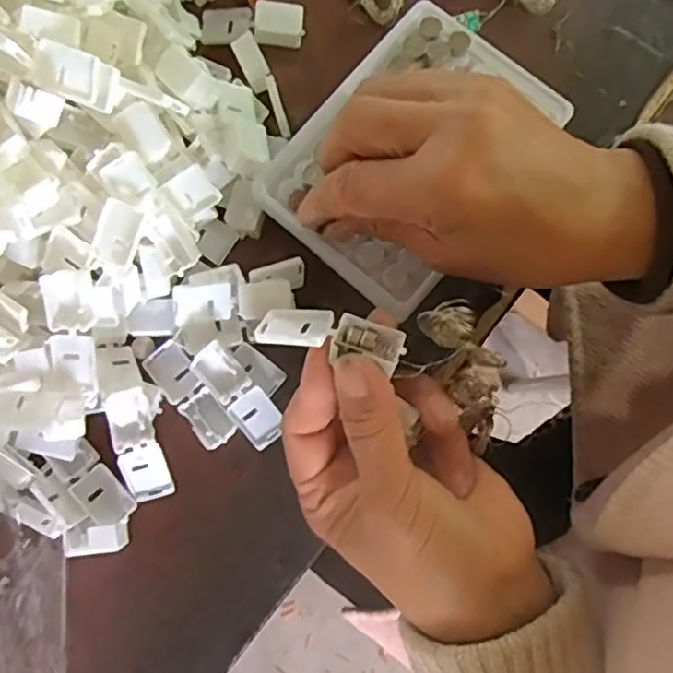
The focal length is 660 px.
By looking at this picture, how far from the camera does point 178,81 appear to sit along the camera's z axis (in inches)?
11.93

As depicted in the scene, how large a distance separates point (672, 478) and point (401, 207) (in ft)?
0.43

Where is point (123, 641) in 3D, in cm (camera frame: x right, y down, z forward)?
(-9.8, 14.0, 30.3)

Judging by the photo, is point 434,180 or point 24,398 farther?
point 24,398

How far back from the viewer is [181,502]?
31.5 cm

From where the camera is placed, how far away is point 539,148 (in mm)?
239

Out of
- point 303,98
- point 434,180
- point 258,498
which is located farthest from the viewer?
point 303,98

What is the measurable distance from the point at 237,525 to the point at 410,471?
0.11m

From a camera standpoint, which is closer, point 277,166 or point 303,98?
point 277,166

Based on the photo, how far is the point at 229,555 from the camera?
313 millimetres

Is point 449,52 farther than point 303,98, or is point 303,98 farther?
point 303,98

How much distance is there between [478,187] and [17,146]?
0.19 metres

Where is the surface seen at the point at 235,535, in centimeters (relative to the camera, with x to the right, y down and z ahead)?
(-4.8, 9.5, 31.4)

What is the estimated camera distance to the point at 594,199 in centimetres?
24.7

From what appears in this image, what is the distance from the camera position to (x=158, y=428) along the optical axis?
0.32 m

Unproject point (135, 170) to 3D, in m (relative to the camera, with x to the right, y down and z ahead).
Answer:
(-0.088, -0.072, 0.287)

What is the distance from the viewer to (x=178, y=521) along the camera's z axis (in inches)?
12.35

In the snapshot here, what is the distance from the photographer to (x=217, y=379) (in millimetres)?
312

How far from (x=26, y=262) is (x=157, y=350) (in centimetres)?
7.2

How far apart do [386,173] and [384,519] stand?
0.416ft

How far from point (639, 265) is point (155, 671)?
0.28 m

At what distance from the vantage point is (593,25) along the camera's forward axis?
1.168 feet

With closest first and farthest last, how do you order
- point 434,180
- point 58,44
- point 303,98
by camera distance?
point 434,180 < point 58,44 < point 303,98
